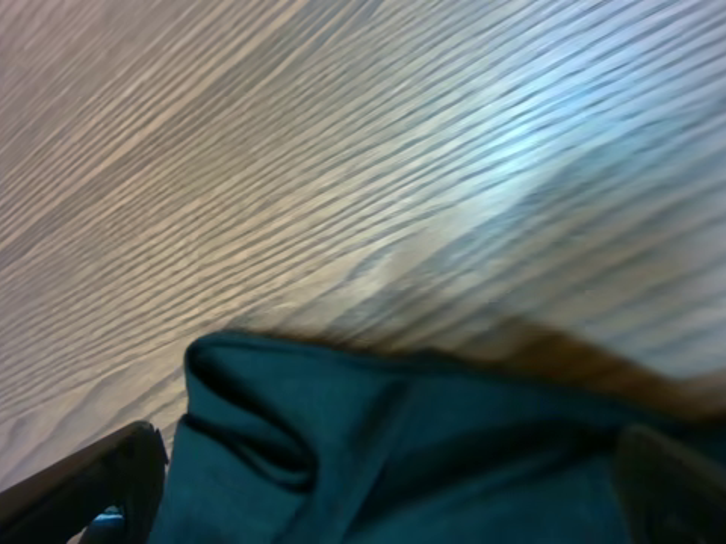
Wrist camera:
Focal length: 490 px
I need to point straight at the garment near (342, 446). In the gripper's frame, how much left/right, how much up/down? Left 19mm / down 82mm.
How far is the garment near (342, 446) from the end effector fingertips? 119mm.
